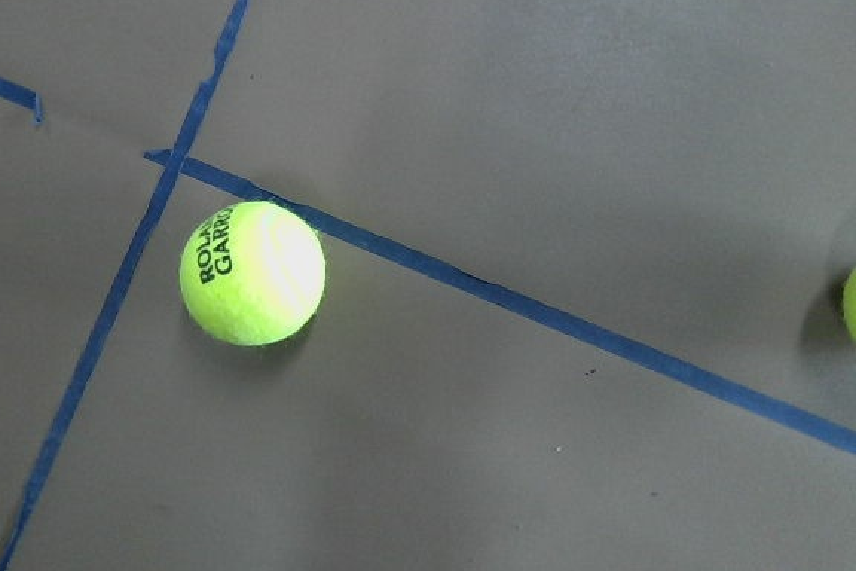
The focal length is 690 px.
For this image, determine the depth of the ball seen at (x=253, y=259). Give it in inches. Roughly 11.8 inches.
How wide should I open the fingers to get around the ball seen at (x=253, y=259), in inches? About 2.6 inches.
